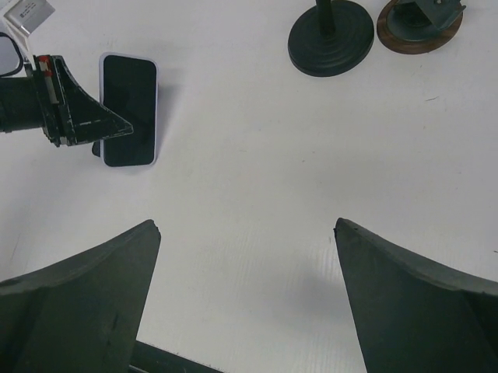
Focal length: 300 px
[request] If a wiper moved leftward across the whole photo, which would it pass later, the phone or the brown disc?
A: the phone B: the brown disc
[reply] A: the phone
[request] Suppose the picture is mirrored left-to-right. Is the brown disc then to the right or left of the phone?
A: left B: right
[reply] A: left
